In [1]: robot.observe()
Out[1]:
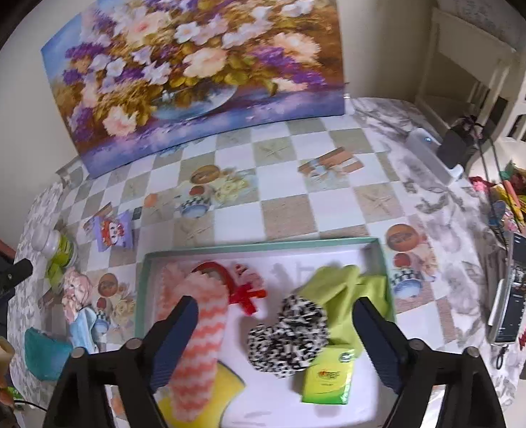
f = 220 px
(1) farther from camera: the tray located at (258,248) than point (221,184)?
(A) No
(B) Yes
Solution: (A)
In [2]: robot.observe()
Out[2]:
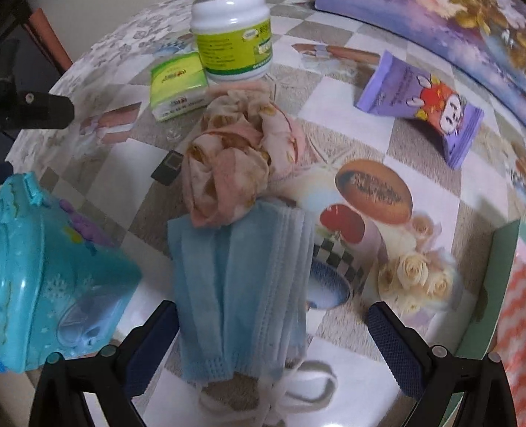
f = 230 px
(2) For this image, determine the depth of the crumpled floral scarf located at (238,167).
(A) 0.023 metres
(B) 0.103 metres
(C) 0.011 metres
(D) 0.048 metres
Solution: (B)
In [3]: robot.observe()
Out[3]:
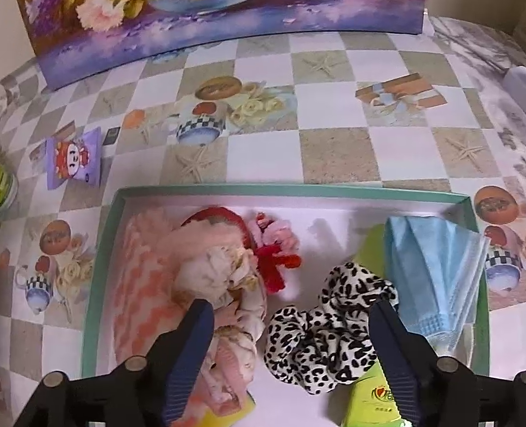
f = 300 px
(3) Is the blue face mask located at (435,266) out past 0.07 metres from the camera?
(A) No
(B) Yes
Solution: (B)
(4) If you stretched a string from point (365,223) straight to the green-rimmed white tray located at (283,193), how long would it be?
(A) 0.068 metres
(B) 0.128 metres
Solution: (A)
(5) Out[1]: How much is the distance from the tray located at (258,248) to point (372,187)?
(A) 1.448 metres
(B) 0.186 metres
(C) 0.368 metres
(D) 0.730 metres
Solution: (B)
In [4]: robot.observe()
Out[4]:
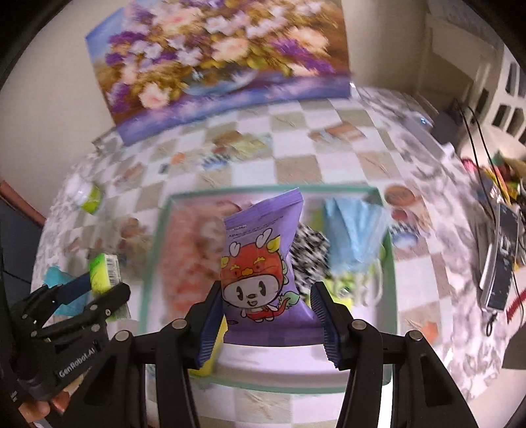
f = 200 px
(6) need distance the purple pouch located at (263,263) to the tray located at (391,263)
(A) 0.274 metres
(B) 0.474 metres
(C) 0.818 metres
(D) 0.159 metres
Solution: (D)
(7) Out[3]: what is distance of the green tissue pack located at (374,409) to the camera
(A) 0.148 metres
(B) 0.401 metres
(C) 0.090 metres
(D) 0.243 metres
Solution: (A)
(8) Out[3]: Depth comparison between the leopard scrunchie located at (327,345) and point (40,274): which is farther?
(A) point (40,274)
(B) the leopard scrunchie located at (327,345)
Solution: (A)
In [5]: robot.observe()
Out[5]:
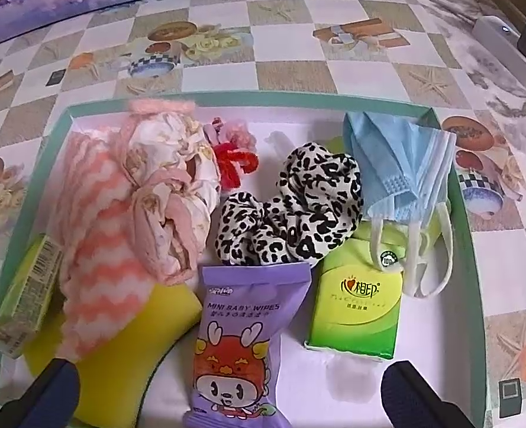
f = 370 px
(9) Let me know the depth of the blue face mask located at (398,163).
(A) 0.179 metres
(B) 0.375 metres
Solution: (A)
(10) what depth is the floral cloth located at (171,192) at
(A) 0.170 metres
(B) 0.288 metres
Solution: (A)
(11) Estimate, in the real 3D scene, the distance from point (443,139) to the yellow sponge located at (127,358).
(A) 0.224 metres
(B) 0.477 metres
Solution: (A)
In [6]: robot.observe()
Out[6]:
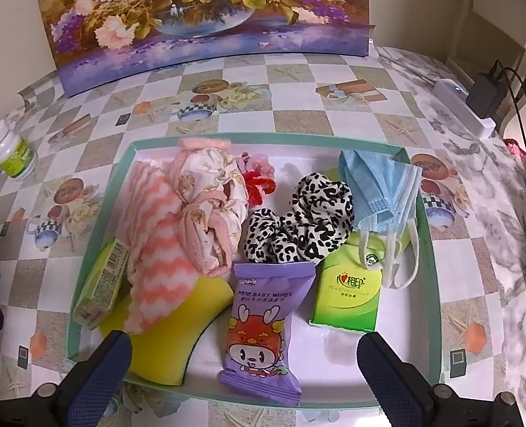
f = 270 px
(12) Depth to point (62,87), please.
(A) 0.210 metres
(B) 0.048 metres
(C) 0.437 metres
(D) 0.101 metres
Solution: (C)
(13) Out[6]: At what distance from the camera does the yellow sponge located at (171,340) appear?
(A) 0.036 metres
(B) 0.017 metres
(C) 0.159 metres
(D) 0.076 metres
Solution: (C)
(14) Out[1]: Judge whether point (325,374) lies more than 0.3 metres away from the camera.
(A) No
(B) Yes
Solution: (A)
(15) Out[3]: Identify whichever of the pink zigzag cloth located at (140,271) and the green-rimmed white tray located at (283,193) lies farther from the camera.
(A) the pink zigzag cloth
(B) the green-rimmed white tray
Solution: (B)
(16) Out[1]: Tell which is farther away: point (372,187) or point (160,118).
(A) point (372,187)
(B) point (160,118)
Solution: (B)
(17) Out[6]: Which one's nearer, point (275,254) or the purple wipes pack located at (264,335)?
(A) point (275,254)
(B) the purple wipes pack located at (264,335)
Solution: (B)
